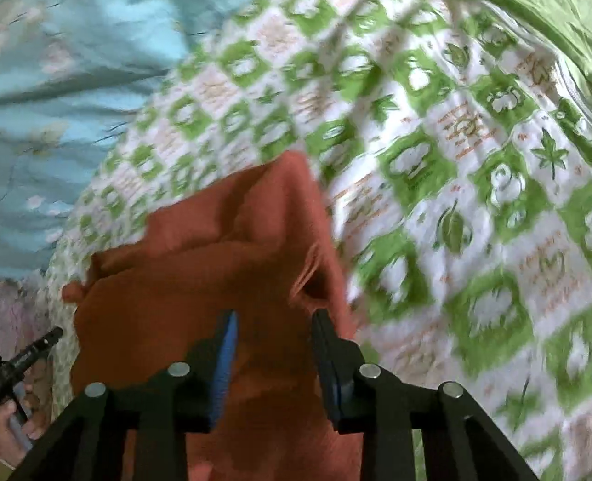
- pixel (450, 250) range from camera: 127 mm
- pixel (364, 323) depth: 146 mm
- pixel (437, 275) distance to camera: 128 mm
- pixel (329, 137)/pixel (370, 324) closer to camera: pixel (370, 324)
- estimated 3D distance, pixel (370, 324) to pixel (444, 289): 44 mm
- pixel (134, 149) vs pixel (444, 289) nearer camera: pixel (444, 289)
